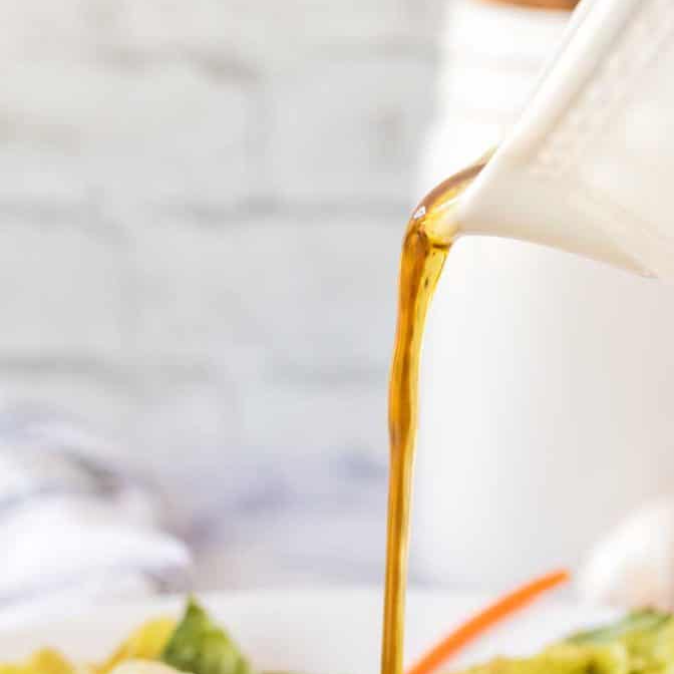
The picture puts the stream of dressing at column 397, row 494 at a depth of 507 mm.
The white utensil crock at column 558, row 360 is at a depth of 688 mm.
